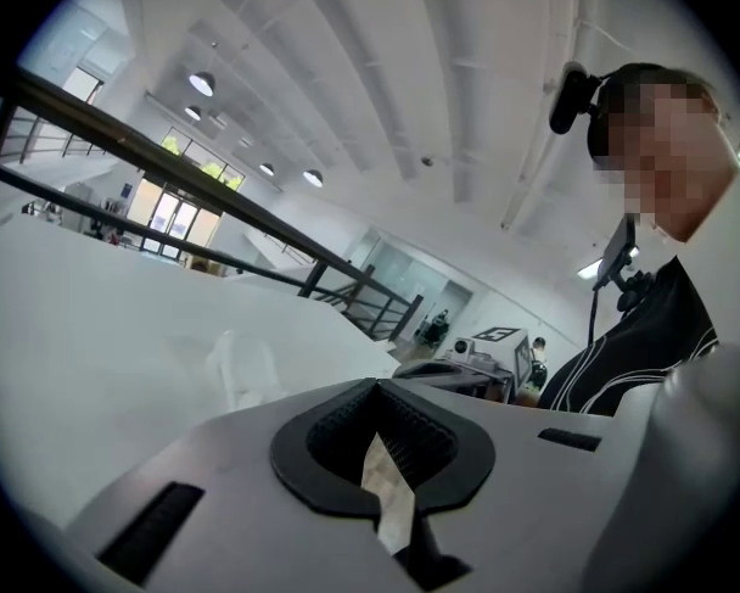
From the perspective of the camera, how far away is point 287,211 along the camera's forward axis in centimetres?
635.1

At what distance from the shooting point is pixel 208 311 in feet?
1.153

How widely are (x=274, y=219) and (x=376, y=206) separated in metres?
4.958

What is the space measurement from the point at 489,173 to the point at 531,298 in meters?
2.748

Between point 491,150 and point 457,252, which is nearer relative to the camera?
point 491,150

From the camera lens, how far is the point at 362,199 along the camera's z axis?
5.216 metres

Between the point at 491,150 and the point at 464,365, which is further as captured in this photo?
the point at 491,150

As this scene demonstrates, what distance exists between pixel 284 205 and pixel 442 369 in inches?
319.91

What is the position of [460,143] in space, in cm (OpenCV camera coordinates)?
(164.2, -277.4, 250.2)

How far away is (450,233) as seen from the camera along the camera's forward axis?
4130 mm

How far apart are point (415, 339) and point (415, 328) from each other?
1.506 feet

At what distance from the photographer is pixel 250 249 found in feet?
19.827

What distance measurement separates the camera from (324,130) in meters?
3.801

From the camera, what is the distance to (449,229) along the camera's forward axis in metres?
4.150

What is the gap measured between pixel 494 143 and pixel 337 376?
3.813 metres

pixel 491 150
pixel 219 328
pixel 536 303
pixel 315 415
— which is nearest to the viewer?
pixel 315 415

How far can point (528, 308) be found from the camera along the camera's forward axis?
3193 millimetres

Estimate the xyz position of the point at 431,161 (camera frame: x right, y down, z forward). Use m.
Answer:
(1.001, -2.204, 2.482)

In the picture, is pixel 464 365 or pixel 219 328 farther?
pixel 219 328

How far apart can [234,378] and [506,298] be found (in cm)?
454.9

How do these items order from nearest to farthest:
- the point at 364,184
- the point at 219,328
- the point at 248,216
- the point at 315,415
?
the point at 315,415, the point at 219,328, the point at 248,216, the point at 364,184

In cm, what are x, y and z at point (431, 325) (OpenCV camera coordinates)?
(204.8, 98.6, 591.6)

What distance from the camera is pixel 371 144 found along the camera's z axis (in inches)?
152.40
